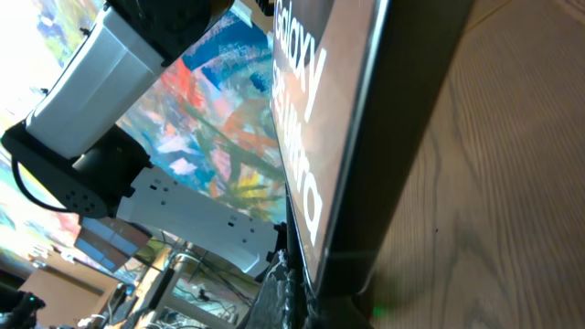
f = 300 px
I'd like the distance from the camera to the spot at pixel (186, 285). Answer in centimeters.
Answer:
It's roughly 276.2cm from the lens.
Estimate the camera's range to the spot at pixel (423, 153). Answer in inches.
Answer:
Roughly 21.2in.
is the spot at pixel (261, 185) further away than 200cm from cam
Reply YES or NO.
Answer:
NO
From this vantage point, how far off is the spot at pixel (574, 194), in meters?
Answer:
Maybe 0.307m.
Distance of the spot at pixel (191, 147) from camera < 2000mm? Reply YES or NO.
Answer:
YES
